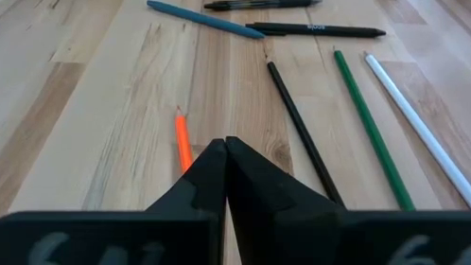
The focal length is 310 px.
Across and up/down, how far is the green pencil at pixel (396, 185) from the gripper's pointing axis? 11.8 centimeters right and 6.3 centimeters down
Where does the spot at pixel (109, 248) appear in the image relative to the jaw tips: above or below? below
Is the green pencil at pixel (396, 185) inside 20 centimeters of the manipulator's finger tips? yep
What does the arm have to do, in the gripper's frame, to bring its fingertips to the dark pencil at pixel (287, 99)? 6.4 centimeters right, 3.1 centimeters down and 13.6 centimeters forward
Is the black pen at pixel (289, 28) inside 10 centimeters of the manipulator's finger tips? nope
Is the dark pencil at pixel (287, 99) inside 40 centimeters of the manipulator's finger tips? yep
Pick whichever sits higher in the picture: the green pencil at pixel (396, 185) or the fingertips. the fingertips
